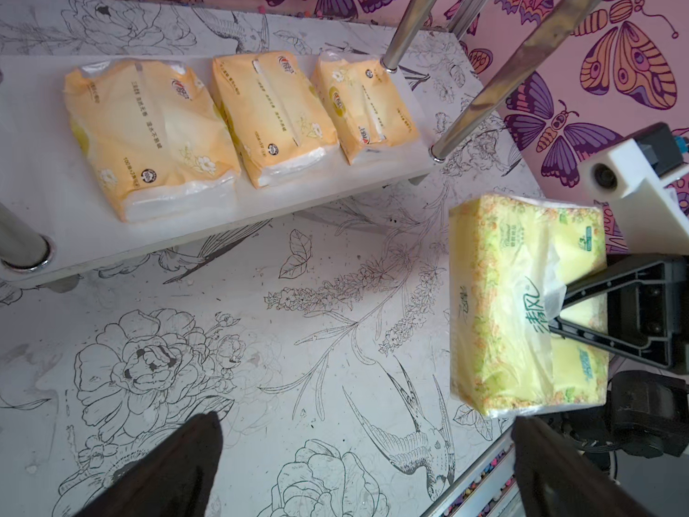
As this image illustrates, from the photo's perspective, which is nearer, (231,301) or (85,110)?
(85,110)

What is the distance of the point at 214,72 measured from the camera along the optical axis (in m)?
0.321

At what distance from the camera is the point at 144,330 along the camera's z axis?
317 millimetres

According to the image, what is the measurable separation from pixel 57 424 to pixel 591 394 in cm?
40.3

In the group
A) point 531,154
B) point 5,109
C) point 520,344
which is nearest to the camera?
point 520,344

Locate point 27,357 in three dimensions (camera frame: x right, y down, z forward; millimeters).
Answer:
(-264, 78, 283)

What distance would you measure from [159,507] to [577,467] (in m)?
0.095

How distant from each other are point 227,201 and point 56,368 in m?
0.195

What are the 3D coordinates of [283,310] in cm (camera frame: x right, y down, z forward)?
(-6.9, 5.6, 36.8)

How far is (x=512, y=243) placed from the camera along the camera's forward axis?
187mm

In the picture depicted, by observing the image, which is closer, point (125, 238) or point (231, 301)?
point (125, 238)

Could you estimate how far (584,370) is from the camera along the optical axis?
7.34 inches

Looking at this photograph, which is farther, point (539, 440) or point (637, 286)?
point (637, 286)

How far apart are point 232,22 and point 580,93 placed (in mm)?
635

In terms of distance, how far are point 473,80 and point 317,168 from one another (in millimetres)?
524

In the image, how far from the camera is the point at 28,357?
0.932 feet

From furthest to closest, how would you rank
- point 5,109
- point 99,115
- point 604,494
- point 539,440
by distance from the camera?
1. point 5,109
2. point 99,115
3. point 539,440
4. point 604,494

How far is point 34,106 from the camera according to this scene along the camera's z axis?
11.52 inches

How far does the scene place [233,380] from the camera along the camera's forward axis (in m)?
0.327

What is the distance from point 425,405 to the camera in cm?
38.7

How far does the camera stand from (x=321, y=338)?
1.221 ft

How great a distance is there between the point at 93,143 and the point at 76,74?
0.214ft

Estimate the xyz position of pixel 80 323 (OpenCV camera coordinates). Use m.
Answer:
(-0.237, 0.055, 0.303)
